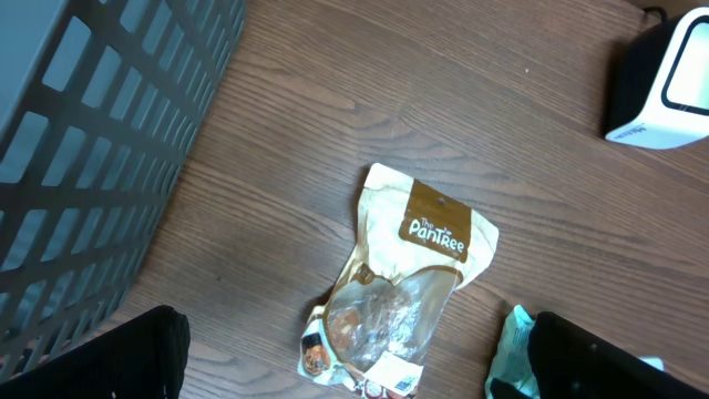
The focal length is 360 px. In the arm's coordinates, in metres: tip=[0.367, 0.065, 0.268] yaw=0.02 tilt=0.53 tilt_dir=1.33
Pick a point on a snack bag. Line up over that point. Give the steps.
Snack bag: pixel (427, 239)
Going straight down, the gripper lands at: (313, 247)
Offset right in the image ≈ 0.101 m
Offset up in the image ≈ 0.012 m
Image right, in the arm's axes = (cos(yaw), sin(yaw)) = (cos(0.02), sin(0.02)) = (1.000, 0.020)
Image up, in the arm's axes = (-sin(yaw), cos(yaw)) = (-0.020, 1.000)
Move = offset right × image right + offset up × image up = 0.101 × (1.000, 0.020) + 0.012 × (-0.020, 1.000) = (0.101, 0.014) m
Goal = tip + move = (0.367, 0.065) + (0.101, 0.014) = (0.468, 0.079) m
Distance to move = √(0.101² + 0.014²) = 0.102 m
Lined up to begin with (within 0.02 m)? 0.102 ≥ 0.02, so no
